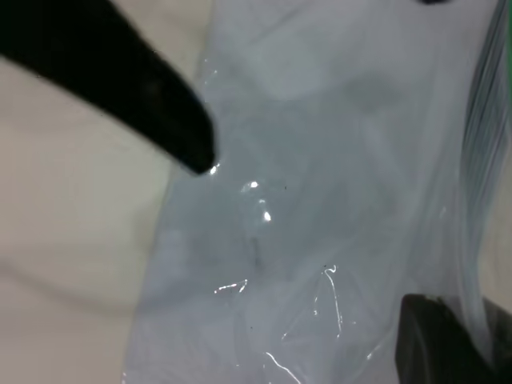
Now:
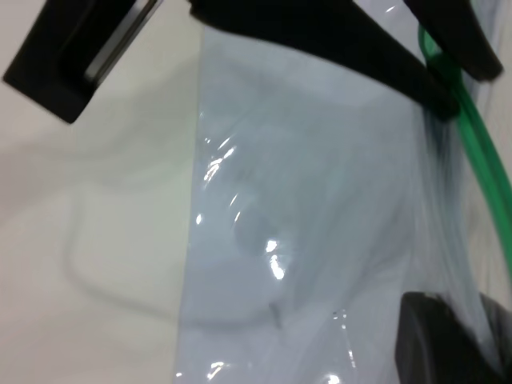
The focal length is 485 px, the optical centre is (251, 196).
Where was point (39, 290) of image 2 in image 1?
out of view
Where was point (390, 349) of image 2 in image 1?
[368, 345]
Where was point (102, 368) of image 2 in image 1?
[47, 341]
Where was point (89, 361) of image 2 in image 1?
[32, 332]
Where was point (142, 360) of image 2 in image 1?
[94, 335]
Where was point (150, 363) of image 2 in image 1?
[102, 339]
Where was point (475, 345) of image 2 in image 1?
on the gripper
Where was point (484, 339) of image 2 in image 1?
on the gripper
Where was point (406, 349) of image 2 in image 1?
on the gripper
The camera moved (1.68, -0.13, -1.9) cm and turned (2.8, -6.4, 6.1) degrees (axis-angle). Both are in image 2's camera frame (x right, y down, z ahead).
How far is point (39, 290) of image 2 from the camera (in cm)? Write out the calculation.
In image 1: out of view, so can't triangulate
Estimated depth ≈ 30.8 cm
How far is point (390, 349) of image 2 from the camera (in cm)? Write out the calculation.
In image 1: (368, 345)
Lens distortion: small
Corrected for the turn = (368, 345) rotated by (-2.8, 6.4, -6.1) degrees = (447, 360)
Parallax in x = 447 − 390 = 57 px
Pixels from centre = 447 − 251 = 196 px
Depth = (focal length × move right − pixels from centre × move ahead) / parallax = (485 × 1.68 − 196 × (-1.9)) / 57 = (814.8 − (-372.4)) / 57 = 1187.2 / 57 = 20.8 cm
